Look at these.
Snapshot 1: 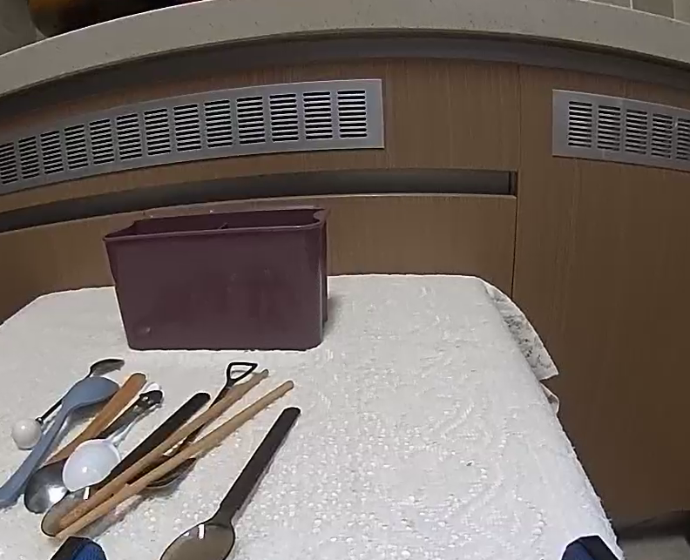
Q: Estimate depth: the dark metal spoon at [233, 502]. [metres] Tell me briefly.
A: 0.258 m, roughly.
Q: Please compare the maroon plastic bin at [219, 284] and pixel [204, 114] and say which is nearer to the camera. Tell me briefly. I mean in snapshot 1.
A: The maroon plastic bin at [219, 284].
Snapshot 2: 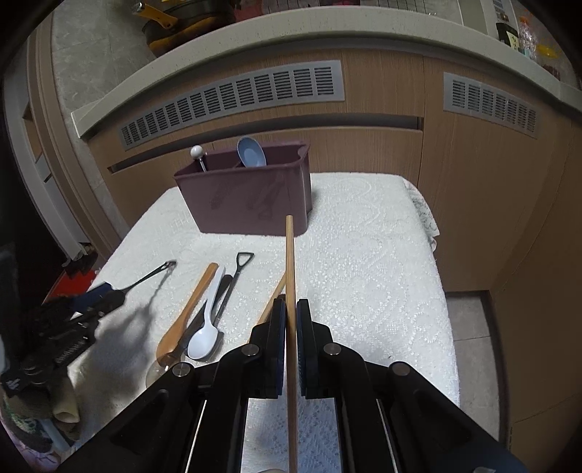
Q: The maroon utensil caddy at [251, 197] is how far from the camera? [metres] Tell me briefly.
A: It's 0.272 m away.
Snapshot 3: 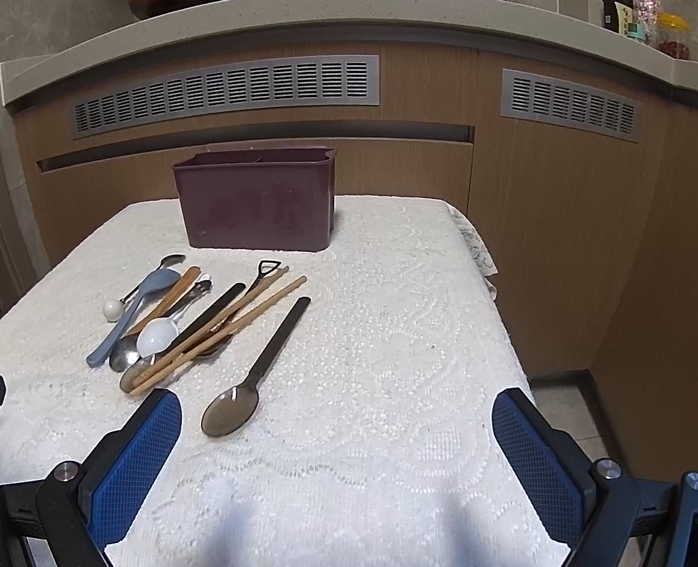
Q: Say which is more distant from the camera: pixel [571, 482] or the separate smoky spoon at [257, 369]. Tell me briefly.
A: That's the separate smoky spoon at [257, 369].
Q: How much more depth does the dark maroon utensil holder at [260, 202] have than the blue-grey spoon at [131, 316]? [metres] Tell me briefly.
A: By about 0.088 m.
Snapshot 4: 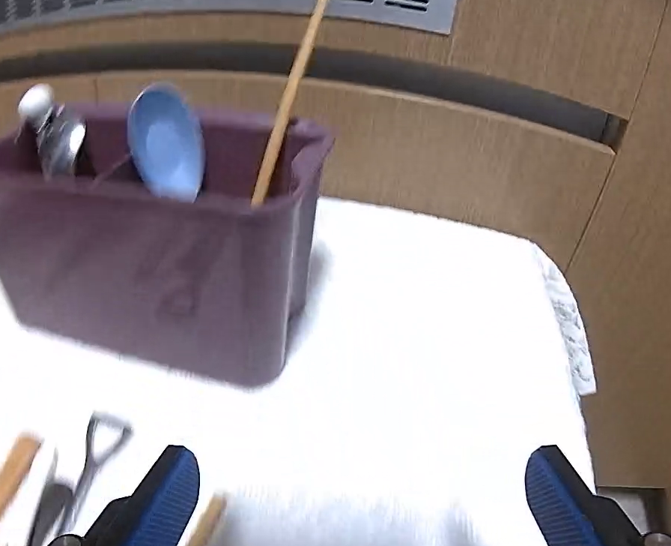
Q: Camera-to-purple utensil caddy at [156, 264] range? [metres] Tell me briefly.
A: Somewhere near 0.180 m.
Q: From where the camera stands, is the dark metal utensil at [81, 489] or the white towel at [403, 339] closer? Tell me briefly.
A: The dark metal utensil sits closer.
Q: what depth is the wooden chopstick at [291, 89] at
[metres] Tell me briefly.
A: That's 0.209 m.
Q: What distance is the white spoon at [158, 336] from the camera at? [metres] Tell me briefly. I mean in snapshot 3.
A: It's roughly 0.277 m from the lens.
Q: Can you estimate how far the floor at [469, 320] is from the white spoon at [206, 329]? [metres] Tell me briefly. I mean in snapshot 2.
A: About 0.899 m.
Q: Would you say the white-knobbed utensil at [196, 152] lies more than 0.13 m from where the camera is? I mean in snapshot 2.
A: yep
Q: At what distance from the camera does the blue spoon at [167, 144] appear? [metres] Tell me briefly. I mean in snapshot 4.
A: Somewhere near 0.214 m.
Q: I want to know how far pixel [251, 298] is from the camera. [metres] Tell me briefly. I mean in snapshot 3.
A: That's 0.336 m.
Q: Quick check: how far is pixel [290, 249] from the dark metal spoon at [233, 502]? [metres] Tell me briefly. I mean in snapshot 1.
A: 0.210 m
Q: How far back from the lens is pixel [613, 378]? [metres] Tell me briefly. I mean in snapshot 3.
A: 0.682 m, roughly.
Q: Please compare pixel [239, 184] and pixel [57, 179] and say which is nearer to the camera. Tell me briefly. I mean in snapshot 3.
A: Pretty sure it's pixel [239, 184].
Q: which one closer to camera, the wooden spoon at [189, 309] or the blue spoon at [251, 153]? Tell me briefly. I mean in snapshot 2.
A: Looks like the wooden spoon.
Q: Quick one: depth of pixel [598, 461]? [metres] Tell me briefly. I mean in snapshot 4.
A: Roughly 0.559 m.
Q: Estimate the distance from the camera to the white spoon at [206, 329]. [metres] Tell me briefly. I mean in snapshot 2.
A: The camera is 0.208 m from the white spoon at [206, 329].
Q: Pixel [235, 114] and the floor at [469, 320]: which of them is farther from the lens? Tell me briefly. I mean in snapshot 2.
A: The floor at [469, 320] is more distant.
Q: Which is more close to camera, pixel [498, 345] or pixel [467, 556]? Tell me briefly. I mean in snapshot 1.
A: Pixel [467, 556], it seems.
